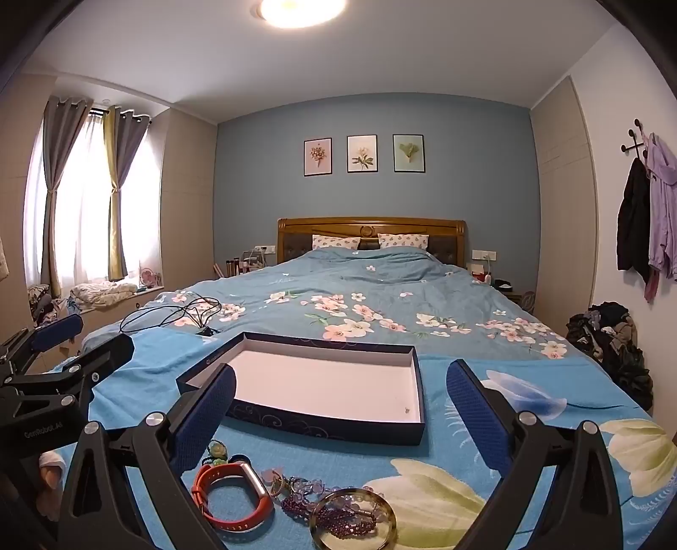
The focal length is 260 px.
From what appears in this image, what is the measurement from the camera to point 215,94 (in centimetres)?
179.9

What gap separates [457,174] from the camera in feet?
6.855

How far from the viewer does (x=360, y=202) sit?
93.52 inches

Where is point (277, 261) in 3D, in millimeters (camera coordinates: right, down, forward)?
(-637, -322, 2607)

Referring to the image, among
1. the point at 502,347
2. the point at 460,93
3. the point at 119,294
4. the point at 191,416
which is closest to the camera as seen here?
the point at 191,416

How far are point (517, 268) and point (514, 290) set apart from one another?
0.219 m

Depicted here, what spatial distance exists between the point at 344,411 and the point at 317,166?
100.14 inches

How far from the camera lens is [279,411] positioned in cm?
24.2

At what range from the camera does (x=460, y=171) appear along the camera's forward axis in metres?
2.076

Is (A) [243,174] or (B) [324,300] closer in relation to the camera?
(B) [324,300]

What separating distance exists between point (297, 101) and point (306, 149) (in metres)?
0.633

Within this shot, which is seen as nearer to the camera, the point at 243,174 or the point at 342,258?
the point at 342,258

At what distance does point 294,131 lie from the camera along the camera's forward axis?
2.358 m

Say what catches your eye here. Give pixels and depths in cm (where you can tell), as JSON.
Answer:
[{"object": "open box", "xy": [326, 391], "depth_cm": 32.6}, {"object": "clear bangle", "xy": [353, 523]}, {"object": "blue towel", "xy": [322, 449], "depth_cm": 22.6}]

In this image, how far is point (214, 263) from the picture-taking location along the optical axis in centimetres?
290.5

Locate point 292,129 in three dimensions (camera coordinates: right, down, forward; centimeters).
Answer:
(-51.2, -175.2, 235.9)

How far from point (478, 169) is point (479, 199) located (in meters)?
0.312

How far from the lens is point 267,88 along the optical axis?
1905 millimetres
